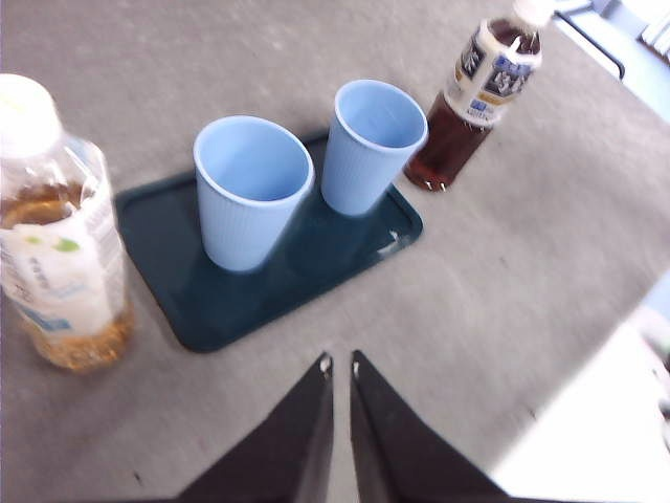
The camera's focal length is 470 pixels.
At what distance from the camera does point [491, 285] appear? Roughly is fine.
Point [491, 285] sits about 493 millimetres away.
Camera distance of point [136, 163]? Roughly is fine.
Its depth is about 445 millimetres.
camera to point [453, 276] distance pls
Roughly is fine.
Estimated at 485 millimetres.
